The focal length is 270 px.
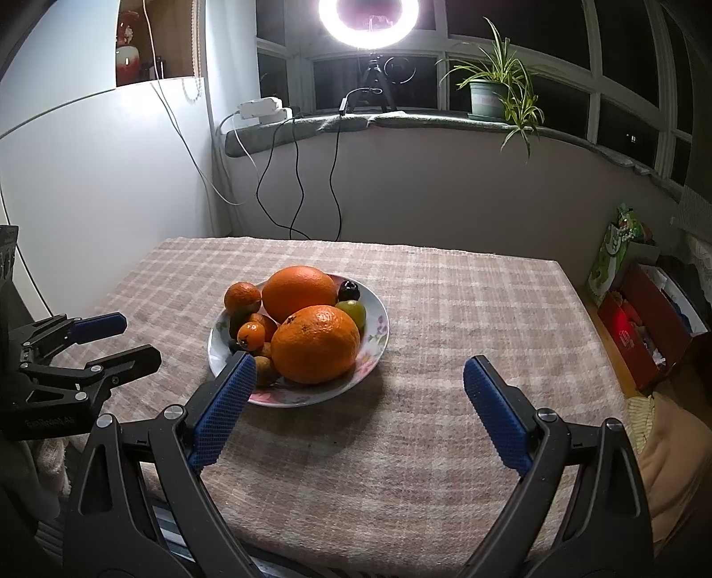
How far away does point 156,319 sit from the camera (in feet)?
1.02

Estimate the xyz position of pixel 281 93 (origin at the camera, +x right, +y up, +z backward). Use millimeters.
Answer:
(-379, 929, -1085)

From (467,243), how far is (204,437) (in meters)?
0.74

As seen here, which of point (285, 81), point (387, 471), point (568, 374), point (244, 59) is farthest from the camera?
point (285, 81)

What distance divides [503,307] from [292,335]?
0.825 feet

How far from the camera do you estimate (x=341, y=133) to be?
1.935 ft

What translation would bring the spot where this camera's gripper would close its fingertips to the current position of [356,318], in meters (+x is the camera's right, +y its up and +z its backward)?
(-0.003, 0.001, -0.127)

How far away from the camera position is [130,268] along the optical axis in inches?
17.65

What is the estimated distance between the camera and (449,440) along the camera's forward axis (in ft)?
0.59

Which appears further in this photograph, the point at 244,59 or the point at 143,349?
the point at 244,59

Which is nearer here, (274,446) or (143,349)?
(143,349)

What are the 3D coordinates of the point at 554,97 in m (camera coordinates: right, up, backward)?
(1.028, 0.964, -0.910)

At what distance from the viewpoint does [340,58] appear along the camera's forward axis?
3.498 feet

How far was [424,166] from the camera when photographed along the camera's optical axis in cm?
60.4

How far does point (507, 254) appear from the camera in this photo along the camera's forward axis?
68.6cm

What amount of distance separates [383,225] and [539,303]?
0.48 meters

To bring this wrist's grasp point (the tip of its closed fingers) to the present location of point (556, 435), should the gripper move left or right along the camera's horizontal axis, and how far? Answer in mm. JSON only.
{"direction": "right", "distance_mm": 57}

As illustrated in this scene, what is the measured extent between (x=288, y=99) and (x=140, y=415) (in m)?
1.43

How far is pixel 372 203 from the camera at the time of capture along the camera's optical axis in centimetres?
68.6

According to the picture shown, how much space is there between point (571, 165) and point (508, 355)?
600mm

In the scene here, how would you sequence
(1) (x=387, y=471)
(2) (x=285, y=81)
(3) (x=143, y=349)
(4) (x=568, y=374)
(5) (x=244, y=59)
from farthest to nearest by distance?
(2) (x=285, y=81)
(5) (x=244, y=59)
(4) (x=568, y=374)
(1) (x=387, y=471)
(3) (x=143, y=349)

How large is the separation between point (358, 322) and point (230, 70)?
2.941ft

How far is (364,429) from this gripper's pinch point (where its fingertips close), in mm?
106

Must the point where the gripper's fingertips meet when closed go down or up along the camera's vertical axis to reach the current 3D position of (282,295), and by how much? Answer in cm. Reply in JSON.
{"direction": "up", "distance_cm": 2.3}

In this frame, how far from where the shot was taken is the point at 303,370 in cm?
19.1

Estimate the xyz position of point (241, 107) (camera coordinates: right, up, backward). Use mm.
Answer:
(-330, 489, -609)

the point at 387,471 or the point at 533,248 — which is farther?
the point at 533,248
